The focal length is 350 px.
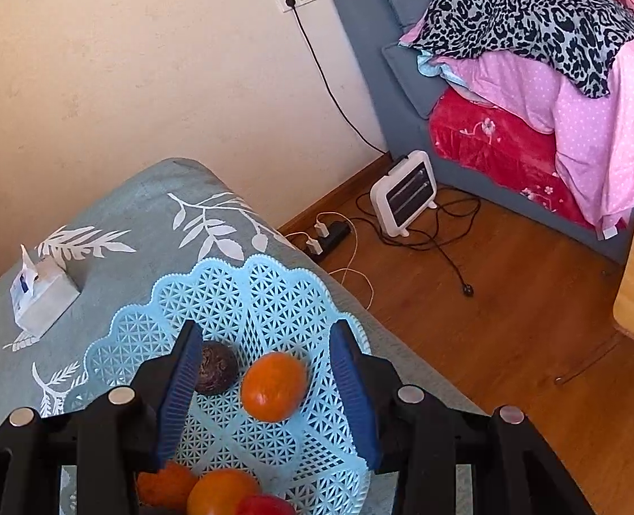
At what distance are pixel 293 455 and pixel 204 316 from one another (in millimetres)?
118

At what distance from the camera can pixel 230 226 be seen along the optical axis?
1.165 feet

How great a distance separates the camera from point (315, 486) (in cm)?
15.3

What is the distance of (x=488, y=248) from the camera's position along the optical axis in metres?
1.14

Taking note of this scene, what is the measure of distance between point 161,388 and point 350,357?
5.2 cm

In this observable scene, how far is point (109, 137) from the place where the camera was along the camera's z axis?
37.48 inches

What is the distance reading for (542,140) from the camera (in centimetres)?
88.1

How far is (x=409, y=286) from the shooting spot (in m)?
1.15

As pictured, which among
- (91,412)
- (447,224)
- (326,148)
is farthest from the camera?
(326,148)

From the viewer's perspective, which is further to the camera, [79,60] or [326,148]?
[326,148]

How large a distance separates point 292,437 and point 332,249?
1.21 m

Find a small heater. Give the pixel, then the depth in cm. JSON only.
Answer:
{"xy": [406, 191], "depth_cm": 126.7}

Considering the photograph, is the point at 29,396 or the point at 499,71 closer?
the point at 29,396

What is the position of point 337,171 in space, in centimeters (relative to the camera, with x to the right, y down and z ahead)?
(9.5, -38.2, 152.3)

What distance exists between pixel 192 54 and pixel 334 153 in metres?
0.73

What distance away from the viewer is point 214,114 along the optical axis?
1.12 meters

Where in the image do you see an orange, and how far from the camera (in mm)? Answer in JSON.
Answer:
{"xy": [274, 387], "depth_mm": 178}

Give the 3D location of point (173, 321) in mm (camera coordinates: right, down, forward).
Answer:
(-105, 49, 239)

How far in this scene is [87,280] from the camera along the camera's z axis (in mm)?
387
